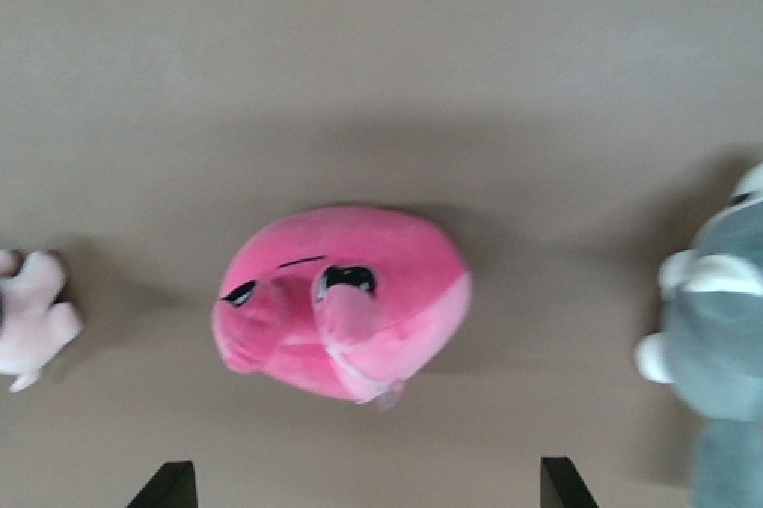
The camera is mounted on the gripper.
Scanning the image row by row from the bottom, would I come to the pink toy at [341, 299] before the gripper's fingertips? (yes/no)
No.
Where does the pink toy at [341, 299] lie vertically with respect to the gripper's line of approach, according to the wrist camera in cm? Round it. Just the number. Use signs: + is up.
2
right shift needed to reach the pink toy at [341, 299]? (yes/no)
No.
